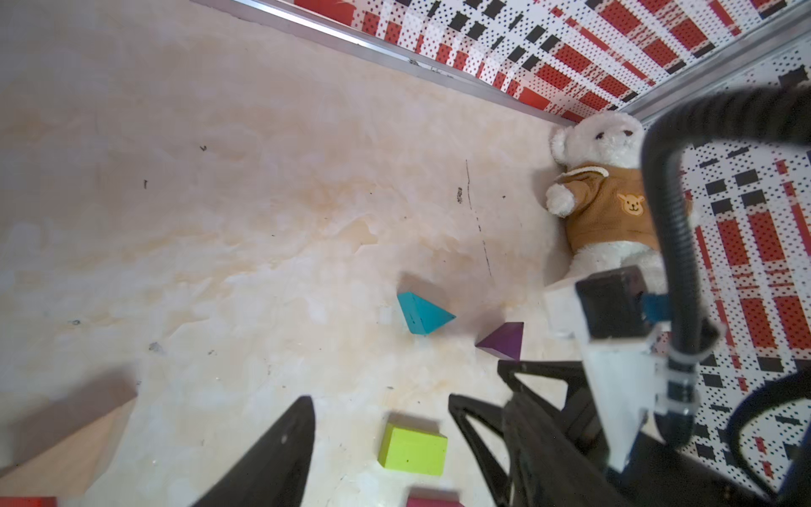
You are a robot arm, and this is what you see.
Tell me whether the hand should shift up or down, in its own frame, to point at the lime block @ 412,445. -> The gripper should go down.
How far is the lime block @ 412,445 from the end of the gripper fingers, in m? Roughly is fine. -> It's 0.19 m.
